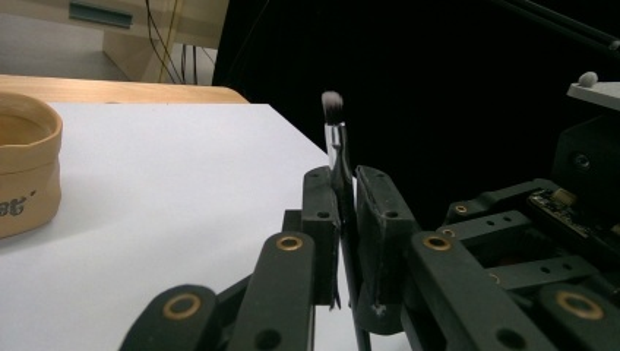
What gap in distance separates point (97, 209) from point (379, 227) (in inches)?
10.45

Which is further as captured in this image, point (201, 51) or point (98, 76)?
point (201, 51)

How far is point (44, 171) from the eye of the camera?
0.20 metres

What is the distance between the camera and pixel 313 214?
81 millimetres

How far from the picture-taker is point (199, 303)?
0.06 m

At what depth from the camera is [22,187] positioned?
195 millimetres

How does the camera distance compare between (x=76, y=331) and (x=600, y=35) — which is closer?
(x=76, y=331)

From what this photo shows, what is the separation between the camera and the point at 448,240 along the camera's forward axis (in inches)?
2.72

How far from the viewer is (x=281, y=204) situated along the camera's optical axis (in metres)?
0.37

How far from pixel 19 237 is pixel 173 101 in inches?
12.51

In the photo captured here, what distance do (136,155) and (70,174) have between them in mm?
66

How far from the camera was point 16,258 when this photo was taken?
0.674 ft

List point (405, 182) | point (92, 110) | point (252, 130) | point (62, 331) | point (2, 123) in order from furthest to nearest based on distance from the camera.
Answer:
point (405, 182), point (252, 130), point (92, 110), point (2, 123), point (62, 331)

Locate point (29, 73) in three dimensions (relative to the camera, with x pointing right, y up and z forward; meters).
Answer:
(-1.233, 0.448, 1.385)

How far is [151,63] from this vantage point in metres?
1.54

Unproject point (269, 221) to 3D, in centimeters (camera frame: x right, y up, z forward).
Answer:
(-4.3, -4.9, 33.8)

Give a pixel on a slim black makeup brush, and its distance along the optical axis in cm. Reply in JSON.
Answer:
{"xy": [332, 108], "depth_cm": 9.2}

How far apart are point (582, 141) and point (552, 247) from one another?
0.05 meters
